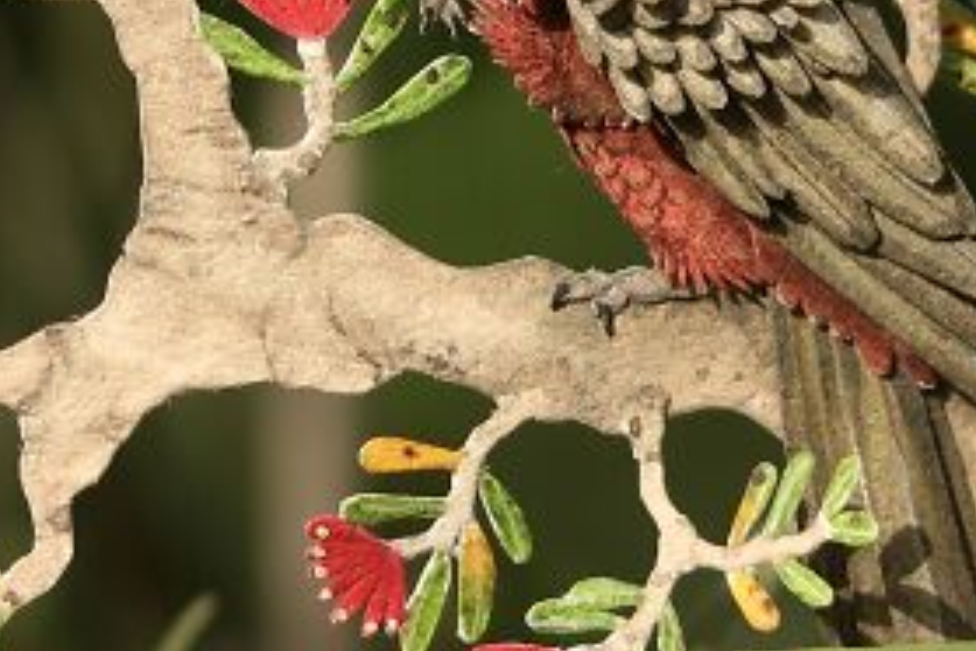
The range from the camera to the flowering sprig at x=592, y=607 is 46 centimeters.
